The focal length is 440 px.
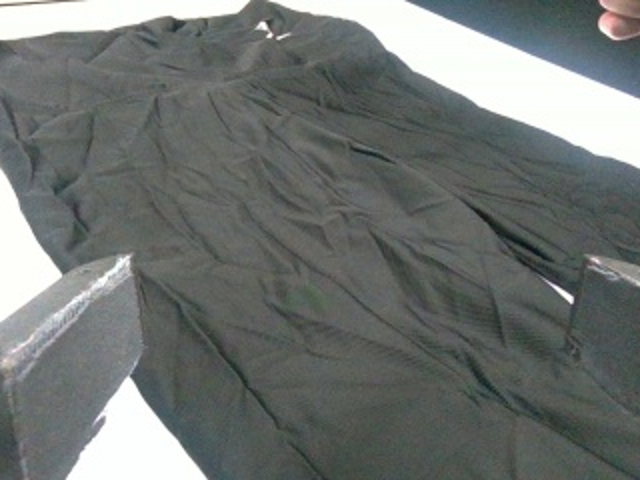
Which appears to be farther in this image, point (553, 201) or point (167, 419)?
point (553, 201)

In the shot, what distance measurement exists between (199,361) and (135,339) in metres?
0.084

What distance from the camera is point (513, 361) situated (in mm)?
188

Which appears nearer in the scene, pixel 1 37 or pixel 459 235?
pixel 459 235

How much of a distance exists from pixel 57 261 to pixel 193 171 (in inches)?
3.39

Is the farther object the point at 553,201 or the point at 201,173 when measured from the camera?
the point at 553,201

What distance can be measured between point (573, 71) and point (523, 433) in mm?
494

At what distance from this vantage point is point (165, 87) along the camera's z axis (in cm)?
30.3

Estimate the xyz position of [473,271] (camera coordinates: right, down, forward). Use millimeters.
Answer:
(77, 16, 220)

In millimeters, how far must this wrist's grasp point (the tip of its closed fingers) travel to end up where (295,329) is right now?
74

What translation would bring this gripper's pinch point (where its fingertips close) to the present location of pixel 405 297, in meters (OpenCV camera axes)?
(0.031, 0.019, 0.090)

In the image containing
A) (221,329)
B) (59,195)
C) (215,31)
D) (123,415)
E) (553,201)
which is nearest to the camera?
(123,415)

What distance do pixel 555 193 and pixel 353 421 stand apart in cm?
22.7

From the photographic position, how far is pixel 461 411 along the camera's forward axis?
16.7 cm

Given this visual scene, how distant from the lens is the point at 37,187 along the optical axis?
21.1cm

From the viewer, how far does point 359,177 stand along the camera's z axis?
10.26 inches

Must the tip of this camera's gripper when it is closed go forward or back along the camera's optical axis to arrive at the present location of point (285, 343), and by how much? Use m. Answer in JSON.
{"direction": "forward", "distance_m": 0.060}

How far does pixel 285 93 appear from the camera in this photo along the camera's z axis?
1.049 ft

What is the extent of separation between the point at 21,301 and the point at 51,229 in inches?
1.58

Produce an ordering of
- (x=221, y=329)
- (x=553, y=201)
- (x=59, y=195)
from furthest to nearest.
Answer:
1. (x=553, y=201)
2. (x=59, y=195)
3. (x=221, y=329)

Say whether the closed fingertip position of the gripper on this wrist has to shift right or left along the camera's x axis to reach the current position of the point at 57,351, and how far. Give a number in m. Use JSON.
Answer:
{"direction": "left", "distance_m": 0.045}

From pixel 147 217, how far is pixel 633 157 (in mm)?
390

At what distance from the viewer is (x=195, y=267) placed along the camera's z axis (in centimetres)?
19.2

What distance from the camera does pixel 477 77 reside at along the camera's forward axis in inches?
17.24

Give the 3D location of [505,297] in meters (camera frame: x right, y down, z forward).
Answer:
(0.090, 0.028, 0.212)

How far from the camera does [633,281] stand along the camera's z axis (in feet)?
0.219

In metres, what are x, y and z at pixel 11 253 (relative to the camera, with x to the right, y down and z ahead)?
(-0.130, 0.006, 0.180)
